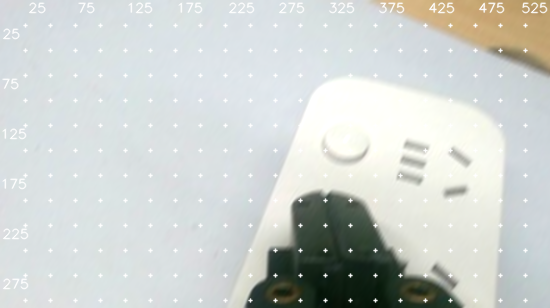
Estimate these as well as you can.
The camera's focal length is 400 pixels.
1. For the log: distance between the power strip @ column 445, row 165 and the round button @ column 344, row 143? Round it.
3 cm
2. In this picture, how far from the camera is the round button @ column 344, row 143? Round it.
12 cm
